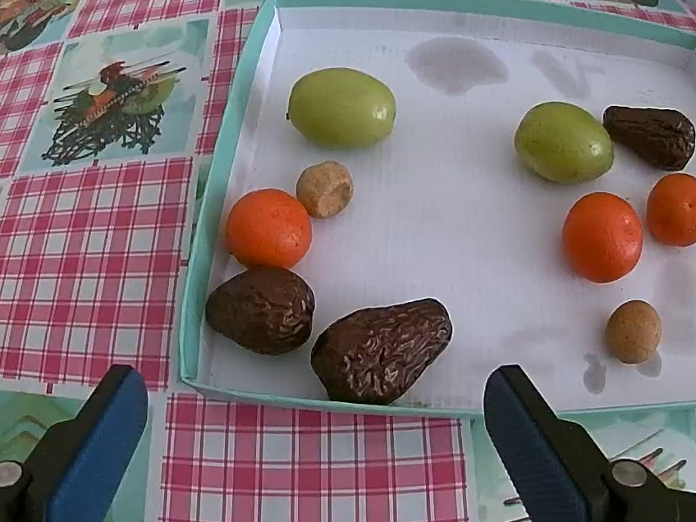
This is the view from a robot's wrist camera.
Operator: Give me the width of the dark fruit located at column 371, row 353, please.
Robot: about 3.5 cm
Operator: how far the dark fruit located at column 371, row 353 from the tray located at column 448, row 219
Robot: about 8.5 cm
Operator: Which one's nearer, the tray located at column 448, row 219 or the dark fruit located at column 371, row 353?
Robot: the dark fruit
